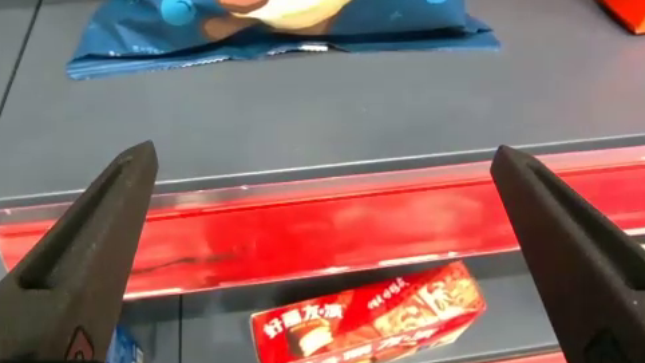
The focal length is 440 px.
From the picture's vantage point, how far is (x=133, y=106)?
0.192 m

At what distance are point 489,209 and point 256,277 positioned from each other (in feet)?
0.345

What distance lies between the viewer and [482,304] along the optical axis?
1.557ft

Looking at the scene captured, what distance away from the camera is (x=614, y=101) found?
0.705 ft

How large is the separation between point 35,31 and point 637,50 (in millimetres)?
318

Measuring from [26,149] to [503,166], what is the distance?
0.597ft

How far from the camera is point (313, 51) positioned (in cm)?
22.1

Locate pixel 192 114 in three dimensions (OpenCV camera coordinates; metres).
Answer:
(-0.058, -0.030, 0.191)

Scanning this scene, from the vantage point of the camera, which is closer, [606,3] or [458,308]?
[606,3]

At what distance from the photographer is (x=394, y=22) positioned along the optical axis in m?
0.204

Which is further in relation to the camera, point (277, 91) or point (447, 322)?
point (447, 322)

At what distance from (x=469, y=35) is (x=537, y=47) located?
0.121 feet

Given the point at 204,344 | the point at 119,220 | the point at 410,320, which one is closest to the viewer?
the point at 119,220

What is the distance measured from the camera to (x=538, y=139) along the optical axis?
0.648 feet

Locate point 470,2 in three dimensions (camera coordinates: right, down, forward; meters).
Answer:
(0.086, -0.105, 0.257)

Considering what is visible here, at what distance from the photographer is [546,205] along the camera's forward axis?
0.099 m

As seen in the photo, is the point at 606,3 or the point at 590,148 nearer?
the point at 590,148

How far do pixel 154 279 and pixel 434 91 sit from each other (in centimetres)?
15.2

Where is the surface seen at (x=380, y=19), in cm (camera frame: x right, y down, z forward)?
(2.7, -7.5, 20.2)

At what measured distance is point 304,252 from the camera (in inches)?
7.37

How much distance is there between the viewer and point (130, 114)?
7.43 inches

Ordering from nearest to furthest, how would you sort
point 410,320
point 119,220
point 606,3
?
point 119,220 → point 606,3 → point 410,320

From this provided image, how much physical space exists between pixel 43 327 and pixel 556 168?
19.2 centimetres
